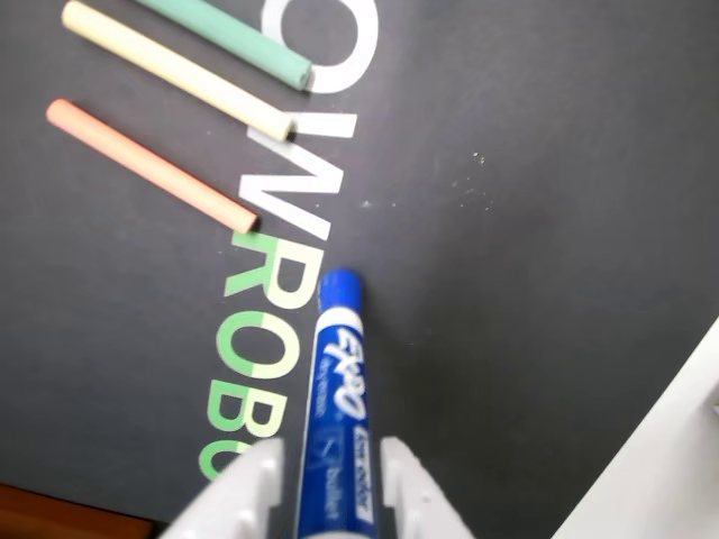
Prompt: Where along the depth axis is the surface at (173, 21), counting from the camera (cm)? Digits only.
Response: 13.1

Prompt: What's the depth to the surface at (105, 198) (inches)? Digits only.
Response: 6.2

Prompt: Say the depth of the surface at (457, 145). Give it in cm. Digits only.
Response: 14.6

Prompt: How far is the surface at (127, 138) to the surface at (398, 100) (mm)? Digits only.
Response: 100

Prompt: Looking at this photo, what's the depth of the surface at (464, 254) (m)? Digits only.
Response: 0.163

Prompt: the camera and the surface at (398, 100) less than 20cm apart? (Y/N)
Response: Y

